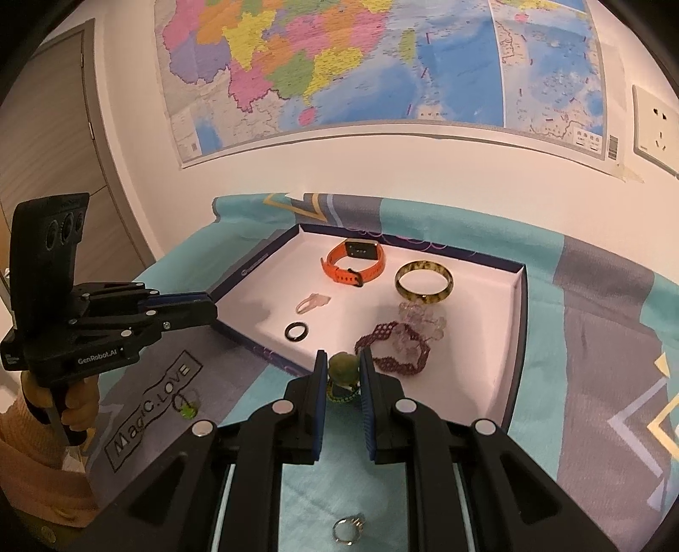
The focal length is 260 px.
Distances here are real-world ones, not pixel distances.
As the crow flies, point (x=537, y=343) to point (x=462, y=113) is 10.2 inches.
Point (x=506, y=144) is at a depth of 8.6 inches.
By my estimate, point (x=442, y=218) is 12.1 inches from the camera.
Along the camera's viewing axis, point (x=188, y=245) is 18.3 inches out.
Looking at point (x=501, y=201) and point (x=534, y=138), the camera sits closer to point (x=534, y=138).
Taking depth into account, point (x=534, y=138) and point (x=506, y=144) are 1.5 inches apart.
